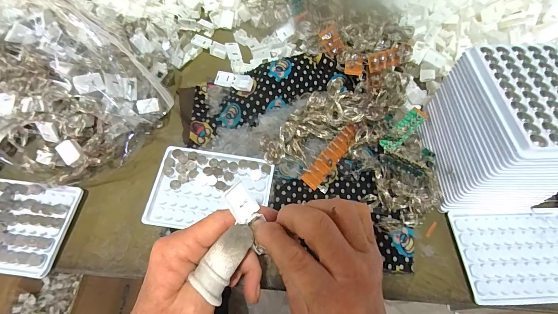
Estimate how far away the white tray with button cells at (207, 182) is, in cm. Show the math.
Edges: (153, 184), (269, 201)
True size ≈ 13.4 cm
Apparent size = sqrt((269 - 153)^2 + (201 - 184)^2) = 117 px
Focal length ≈ 300 px
Depth = focal length * true size / apparent size = 300 * 13.4 / 117 = 34.4 cm
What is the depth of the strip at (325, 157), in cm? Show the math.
Edges: (354, 126), (306, 184)
True size ≈ 9.1 cm
Apparent size = sqrt((354 - 306)^2 + (184 - 126)^2) = 75 px
Depth = focal length * true size / apparent size = 300 * 9.1 / 75 = 36.4 cm
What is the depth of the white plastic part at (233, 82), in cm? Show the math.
Edges: (215, 77), (253, 85)
True size ≈ 5.3 cm
Apparent size = sqrt((253 - 215)^2 + (85 - 77)^2) = 39 px
Depth = focal length * true size / apparent size = 300 * 5.3 / 39 = 40.8 cm
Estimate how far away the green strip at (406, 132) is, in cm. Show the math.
Edges: (383, 149), (422, 111)
True size ≈ 6.6 cm
Apparent size = sqrt((422 - 383)^2 + (149 - 111)^2) = 54 px
Depth = focal length * true size / apparent size = 300 * 6.6 / 54 = 36.7 cm
